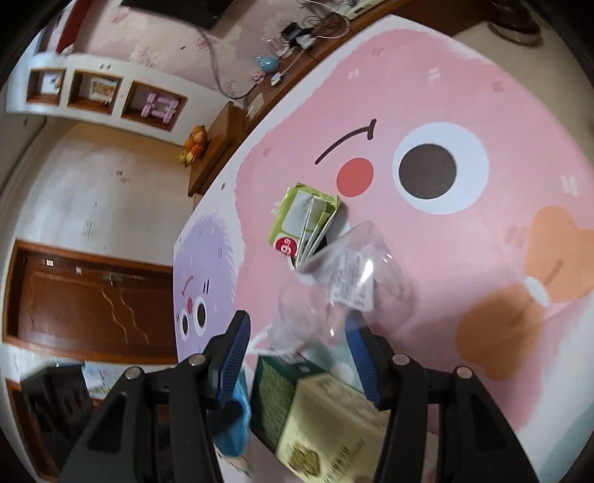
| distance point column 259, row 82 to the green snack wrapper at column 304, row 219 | 139 centimeters |
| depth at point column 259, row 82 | 115 centimeters |
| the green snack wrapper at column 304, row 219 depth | 18 centimeters |
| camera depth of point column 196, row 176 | 117 centimeters |
